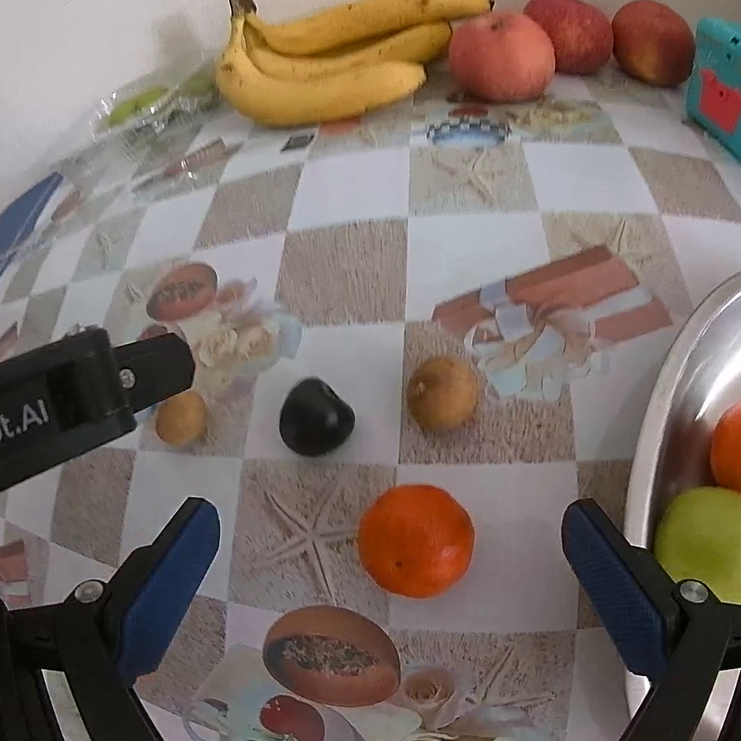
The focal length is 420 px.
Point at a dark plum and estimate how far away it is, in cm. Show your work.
Location: (316, 418)
Endpoints: (287, 394), (339, 448)
Span in pixels = √((339 − 287)² + (448 − 394)²) = 75 px
Actual span ≈ 2.7 cm
Distance from the camera = focal length × actual span ÷ span in pixels = 420 × 2.7 ÷ 75 = 15.1 cm
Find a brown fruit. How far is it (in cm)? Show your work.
Location: (443, 393)
Endpoints: (443, 354), (443, 431)
Span in pixels = 431 − 354 = 77 px
Actual span ≈ 2.6 cm
Distance from the camera = focal length × actual span ÷ span in pixels = 420 × 2.6 ÷ 77 = 14.2 cm
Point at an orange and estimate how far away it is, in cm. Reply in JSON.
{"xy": [415, 541], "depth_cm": 11.5}
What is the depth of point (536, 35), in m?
0.19
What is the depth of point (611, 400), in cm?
14.6
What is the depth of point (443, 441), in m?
0.15
